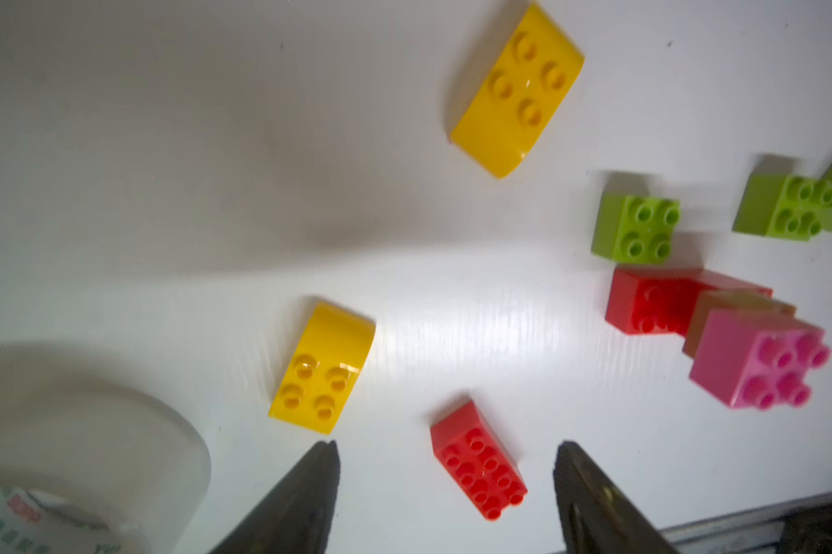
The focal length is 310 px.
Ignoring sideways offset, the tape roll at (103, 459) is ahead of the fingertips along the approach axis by 0.8 in.
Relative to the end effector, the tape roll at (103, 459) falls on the left.
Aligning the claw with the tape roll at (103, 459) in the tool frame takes 5.5 in left and 1.2 in down.
